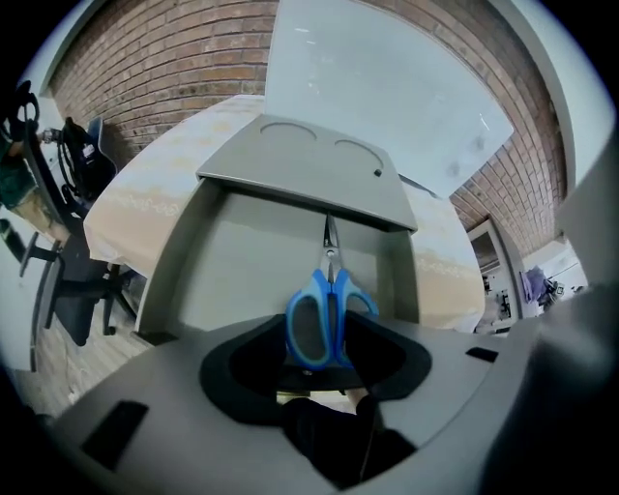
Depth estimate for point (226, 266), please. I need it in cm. Estimated at 12.5 cm.
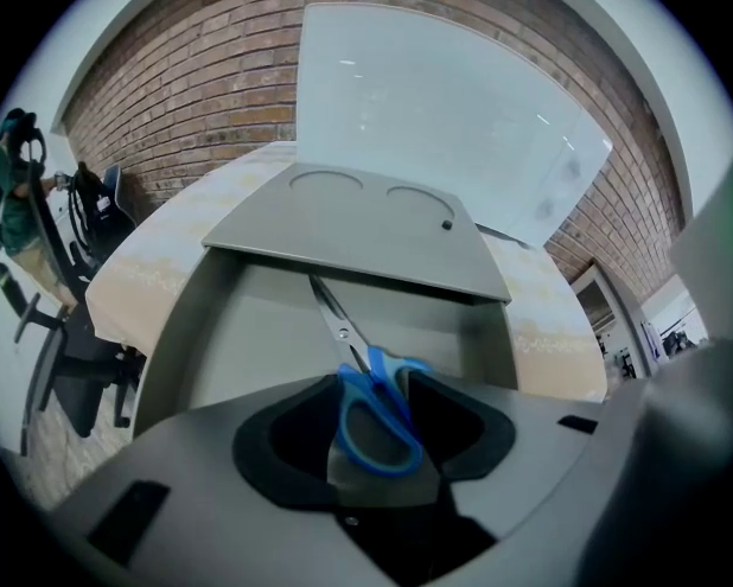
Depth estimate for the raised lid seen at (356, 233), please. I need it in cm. Estimated at 13.2 cm.
